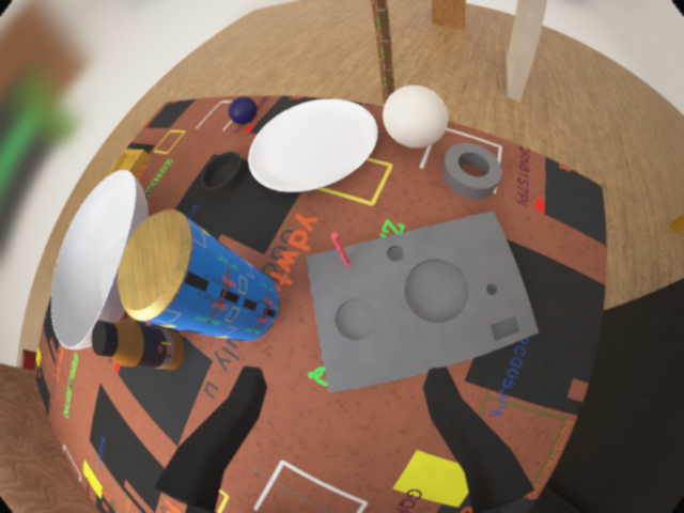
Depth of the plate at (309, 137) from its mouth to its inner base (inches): 0.4
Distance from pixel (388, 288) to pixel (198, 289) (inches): 5.4
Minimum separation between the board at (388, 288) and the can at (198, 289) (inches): 1.2
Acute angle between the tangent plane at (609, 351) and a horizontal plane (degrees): 90
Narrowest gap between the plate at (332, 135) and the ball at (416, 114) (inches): 0.5
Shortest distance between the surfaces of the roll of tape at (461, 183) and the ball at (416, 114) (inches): 0.6
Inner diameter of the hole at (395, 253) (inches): 0.6
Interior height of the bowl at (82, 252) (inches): 2.7
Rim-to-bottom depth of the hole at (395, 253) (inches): 0.2
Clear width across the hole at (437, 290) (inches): 2.0
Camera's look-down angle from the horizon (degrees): 66
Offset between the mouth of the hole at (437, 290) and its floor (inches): 0.2
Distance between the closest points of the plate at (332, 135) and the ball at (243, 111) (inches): 1.4
